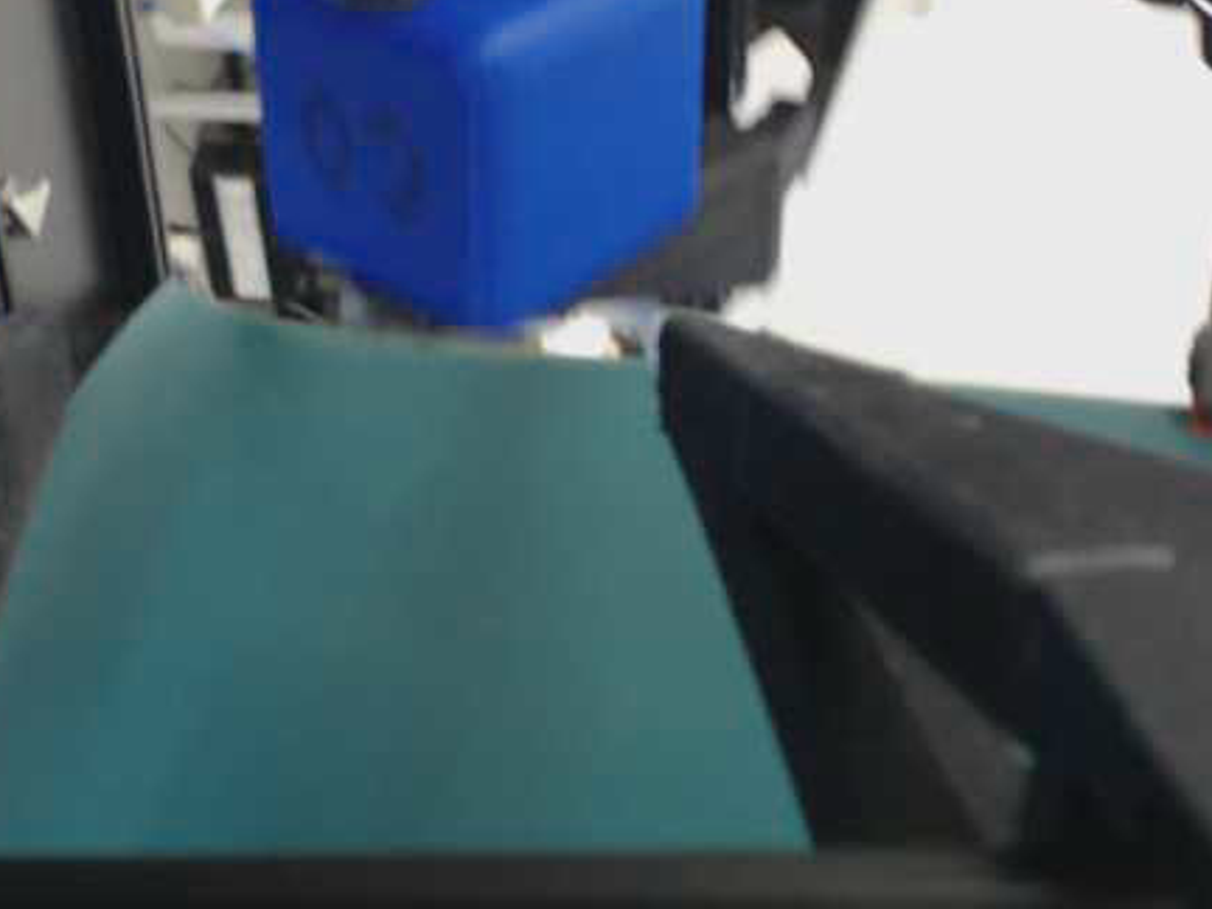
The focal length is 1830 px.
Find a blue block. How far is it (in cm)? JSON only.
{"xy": [483, 144], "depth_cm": 20.3}
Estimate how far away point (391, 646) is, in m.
0.695
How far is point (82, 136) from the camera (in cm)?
82.4
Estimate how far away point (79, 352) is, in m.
0.838
